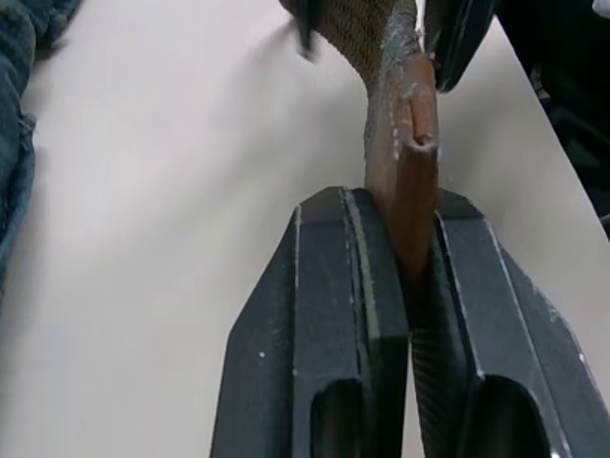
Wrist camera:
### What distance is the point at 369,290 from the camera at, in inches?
2.6 in

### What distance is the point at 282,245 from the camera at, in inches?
2.8 in

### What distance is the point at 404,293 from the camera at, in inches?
2.8 in

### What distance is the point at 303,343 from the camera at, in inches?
2.4 in

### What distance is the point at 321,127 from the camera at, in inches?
9.3 in

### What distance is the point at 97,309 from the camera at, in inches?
6.4 in

